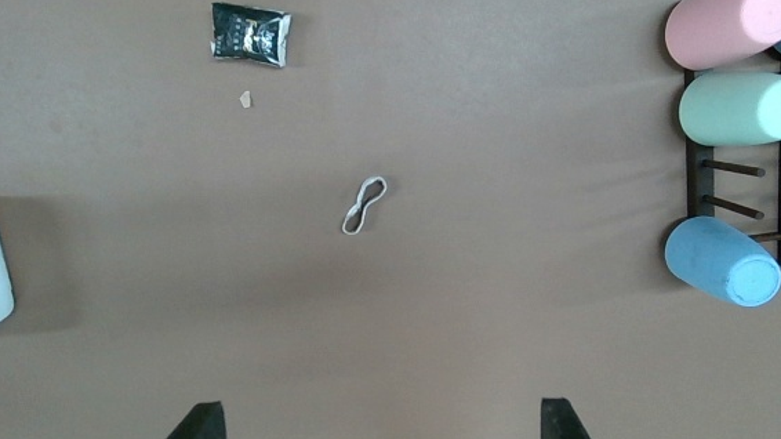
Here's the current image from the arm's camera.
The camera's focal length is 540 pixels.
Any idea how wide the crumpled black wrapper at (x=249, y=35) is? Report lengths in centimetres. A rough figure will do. Approx. 5 centimetres.
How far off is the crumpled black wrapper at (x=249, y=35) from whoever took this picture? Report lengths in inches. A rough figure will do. Approx. 21 inches.
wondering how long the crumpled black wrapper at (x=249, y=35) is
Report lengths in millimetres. Approx. 76 millimetres.
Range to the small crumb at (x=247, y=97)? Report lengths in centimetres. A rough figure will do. Approx. 58 centimetres.
